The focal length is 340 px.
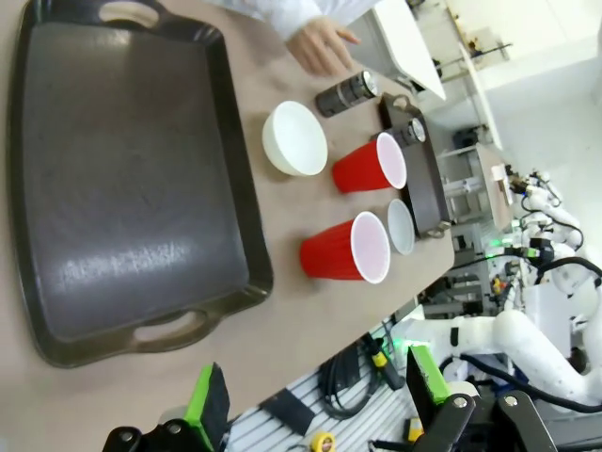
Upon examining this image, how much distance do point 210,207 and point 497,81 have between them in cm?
457.4

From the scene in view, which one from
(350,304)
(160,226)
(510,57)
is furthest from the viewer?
(510,57)

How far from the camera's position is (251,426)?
577 mm

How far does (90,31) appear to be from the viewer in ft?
0.985

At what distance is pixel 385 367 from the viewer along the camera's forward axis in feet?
2.811

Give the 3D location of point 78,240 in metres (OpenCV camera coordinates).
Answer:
(-0.207, 0.007, 0.284)

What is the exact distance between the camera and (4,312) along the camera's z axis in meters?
0.213

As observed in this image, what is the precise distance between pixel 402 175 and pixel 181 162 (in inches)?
15.31

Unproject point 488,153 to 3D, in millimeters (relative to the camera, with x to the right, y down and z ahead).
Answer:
(1563, -636, 2382)

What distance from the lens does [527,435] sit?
0.257 feet

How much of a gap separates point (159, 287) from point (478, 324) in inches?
34.99

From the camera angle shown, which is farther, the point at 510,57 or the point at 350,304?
the point at 510,57

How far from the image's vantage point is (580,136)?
147.76 inches

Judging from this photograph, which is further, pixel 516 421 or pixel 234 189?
pixel 234 189

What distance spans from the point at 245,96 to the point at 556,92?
5.110m

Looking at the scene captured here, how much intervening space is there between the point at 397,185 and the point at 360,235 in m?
0.144

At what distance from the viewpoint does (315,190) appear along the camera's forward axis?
1.912 feet

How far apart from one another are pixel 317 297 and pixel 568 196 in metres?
5.650

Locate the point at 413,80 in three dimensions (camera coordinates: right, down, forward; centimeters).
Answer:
(49.5, -63.1, 125.7)

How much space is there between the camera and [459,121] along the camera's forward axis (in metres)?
4.778

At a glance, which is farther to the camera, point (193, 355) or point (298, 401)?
point (298, 401)

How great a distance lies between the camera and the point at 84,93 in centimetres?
29.8

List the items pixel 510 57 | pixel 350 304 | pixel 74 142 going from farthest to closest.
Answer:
1. pixel 510 57
2. pixel 350 304
3. pixel 74 142
